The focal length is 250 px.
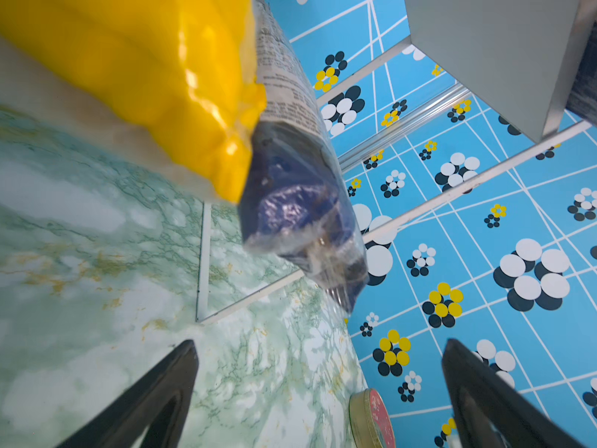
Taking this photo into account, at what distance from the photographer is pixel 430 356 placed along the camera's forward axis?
0.58 m

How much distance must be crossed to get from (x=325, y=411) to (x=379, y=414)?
13.5 cm

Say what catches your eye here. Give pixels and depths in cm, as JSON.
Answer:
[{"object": "yellow bag", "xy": [162, 77], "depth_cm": 3.4}]

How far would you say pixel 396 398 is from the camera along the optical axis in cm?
59.1

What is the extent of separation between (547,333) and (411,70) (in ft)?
2.00

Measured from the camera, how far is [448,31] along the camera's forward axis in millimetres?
202

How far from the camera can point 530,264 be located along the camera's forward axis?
517 mm

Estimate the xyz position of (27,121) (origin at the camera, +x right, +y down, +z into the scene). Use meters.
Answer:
(-0.205, -0.074, 0.205)

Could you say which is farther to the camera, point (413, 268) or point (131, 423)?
point (413, 268)

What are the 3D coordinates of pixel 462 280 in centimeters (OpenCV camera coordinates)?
(39.4, 12.4, 57.4)

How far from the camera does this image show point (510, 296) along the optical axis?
525mm

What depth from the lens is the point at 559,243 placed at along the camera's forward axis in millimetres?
499

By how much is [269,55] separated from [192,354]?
0.416 feet

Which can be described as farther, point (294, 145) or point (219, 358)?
point (219, 358)

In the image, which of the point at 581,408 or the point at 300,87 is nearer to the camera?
the point at 300,87

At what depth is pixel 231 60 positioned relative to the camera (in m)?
0.04

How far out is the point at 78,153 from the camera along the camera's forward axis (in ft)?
0.75

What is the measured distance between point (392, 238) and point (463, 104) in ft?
1.32
